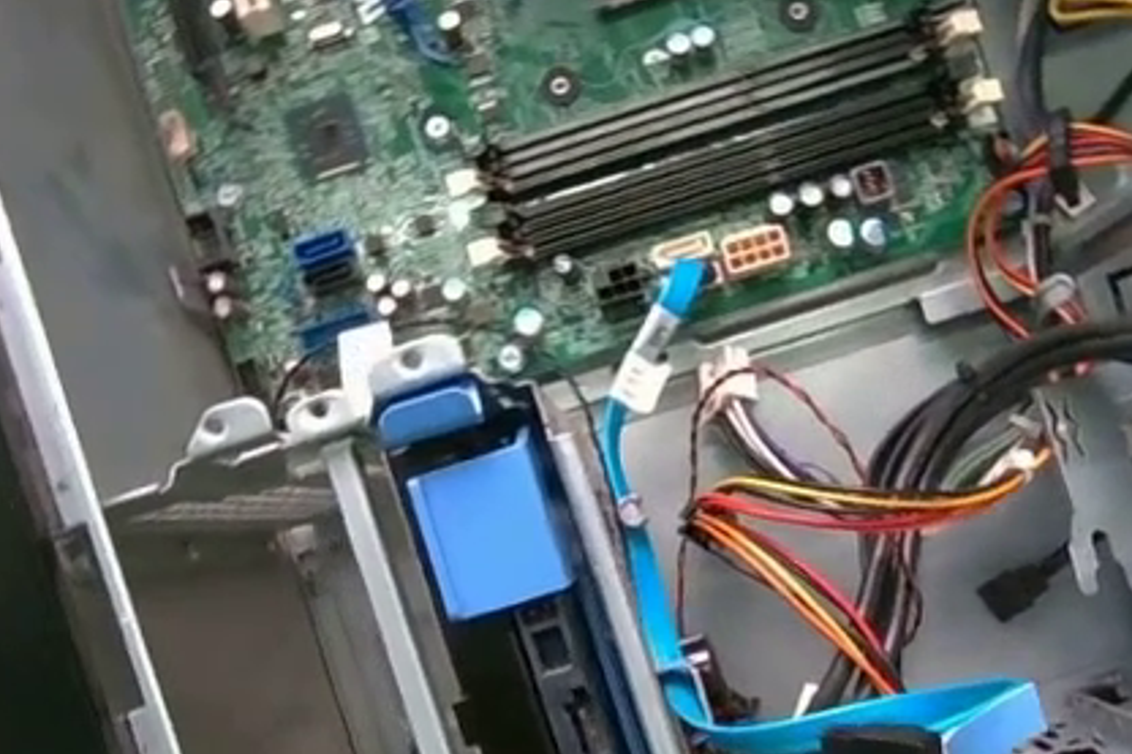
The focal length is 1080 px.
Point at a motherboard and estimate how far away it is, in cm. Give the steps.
Location: (461, 99)
Endpoints: (159, 127), (991, 127)
Apparent span = 991 − 159 = 832 px
Physical span ≈ 25.3 cm
Distance = focal length × physical span / apparent span = 1080 × 25.3 / 832 = 32.8 cm
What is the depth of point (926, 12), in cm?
31.1
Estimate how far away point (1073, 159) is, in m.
0.289
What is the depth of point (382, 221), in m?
0.326
